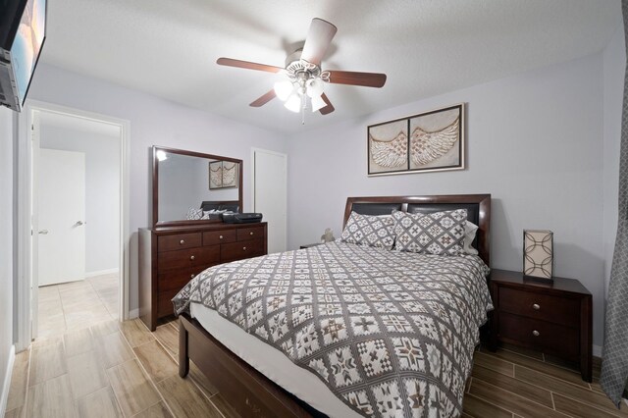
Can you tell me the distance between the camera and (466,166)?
2668 mm

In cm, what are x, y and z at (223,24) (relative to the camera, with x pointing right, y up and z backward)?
(-63, 129, -175)

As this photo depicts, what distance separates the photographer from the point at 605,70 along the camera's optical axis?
198 cm

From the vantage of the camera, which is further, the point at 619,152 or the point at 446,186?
the point at 446,186

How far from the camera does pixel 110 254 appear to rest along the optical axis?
14.8ft

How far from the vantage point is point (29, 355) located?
6.61ft

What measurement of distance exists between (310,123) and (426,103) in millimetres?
1638

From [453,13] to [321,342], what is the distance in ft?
6.93

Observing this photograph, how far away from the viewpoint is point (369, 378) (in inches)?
33.4

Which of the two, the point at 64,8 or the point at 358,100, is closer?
the point at 64,8

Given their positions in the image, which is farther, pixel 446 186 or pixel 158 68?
pixel 446 186

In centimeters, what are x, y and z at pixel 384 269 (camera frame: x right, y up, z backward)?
(49, -42, -176)

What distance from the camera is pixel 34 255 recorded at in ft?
7.48

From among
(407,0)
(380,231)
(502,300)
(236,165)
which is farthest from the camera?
(236,165)

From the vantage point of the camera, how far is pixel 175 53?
207 cm

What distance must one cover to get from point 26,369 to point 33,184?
60.2 inches

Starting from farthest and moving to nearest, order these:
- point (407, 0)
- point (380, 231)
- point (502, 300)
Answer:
1. point (380, 231)
2. point (502, 300)
3. point (407, 0)

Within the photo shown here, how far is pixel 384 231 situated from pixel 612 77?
2083 mm

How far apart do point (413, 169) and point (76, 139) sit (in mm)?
5214

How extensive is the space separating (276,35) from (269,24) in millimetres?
119

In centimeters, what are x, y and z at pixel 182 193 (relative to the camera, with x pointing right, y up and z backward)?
(-164, 19, -311)

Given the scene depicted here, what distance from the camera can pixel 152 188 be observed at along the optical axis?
2.89m

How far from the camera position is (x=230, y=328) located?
1415mm
